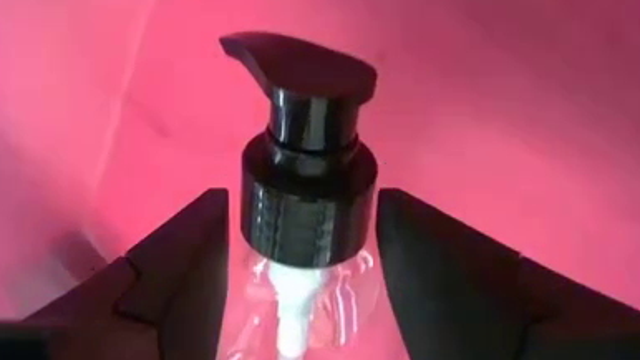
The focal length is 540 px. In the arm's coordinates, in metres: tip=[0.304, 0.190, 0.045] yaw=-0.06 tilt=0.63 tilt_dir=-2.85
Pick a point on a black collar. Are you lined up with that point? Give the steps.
Black collar: at (304, 204)
Going straight down, the gripper lands at: (306, 216)
Offset right in the image: about 0.003 m
Offset up in the image: about 0.011 m
Image right, in the arm's axes = (cos(yaw), sin(yaw)) = (cos(-0.06), sin(-0.06)) = (0.998, -0.060)
Image up, in the arm's axes = (-sin(yaw), cos(yaw)) = (0.060, 0.998)
Move = offset right * image right + offset up * image up = 0.003 * (0.998, -0.060) + 0.011 * (0.060, 0.998) = (0.004, 0.011) m
Target = tip + move = (0.304, 0.190) + (0.004, 0.011) = (0.308, 0.201) m
Distance to move = sqrt(0.004^2 + 0.011^2) = 0.012 m
Lined up (within 0.02 m)? 0.012 < 0.02, so yes
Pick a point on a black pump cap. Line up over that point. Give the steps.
Black pump cap: at (304, 153)
Going straight down, the gripper lands at: (306, 216)
Offset right in the image: about 0.001 m
Offset up in the image: about 0.018 m
Image right, in the arm's axes = (cos(yaw), sin(yaw)) = (cos(-0.06), sin(-0.06)) = (0.998, -0.060)
Image up, in the arm's axes = (-sin(yaw), cos(yaw)) = (0.060, 0.998)
Move = offset right * image right + offset up * image up = 0.001 * (0.998, -0.060) + 0.018 * (0.060, 0.998) = (0.002, 0.018) m
Target = tip + move = (0.304, 0.190) + (0.002, 0.018) = (0.306, 0.208) m
Distance to move = sqrt(0.002^2 + 0.018^2) = 0.018 m
Lined up already (within 0.02 m)? 0.018 < 0.02, so yes
